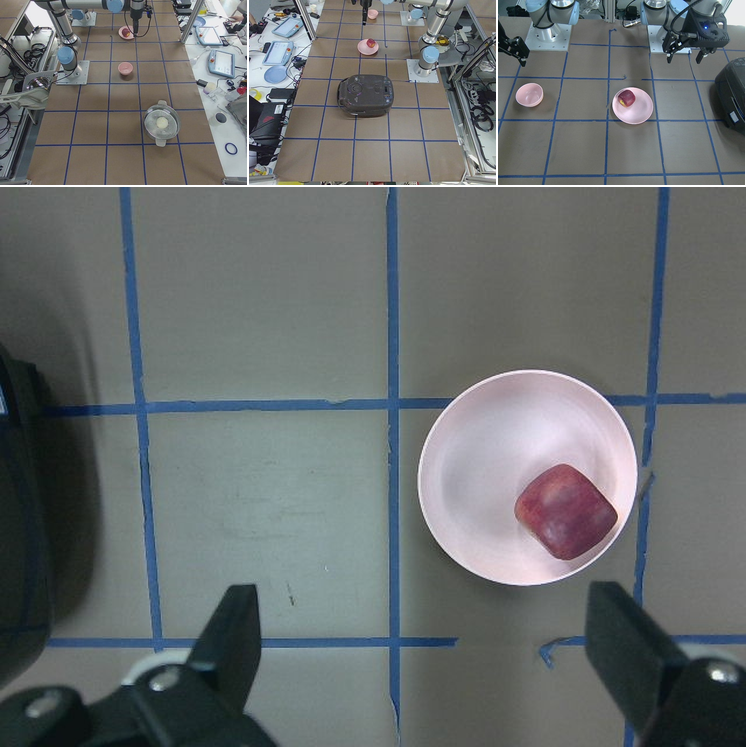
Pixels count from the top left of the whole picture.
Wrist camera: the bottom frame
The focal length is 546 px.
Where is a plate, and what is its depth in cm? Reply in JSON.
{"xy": [476, 468], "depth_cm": 51.4}
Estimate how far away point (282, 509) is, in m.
0.53
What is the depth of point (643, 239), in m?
0.49
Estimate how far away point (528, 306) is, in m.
0.50
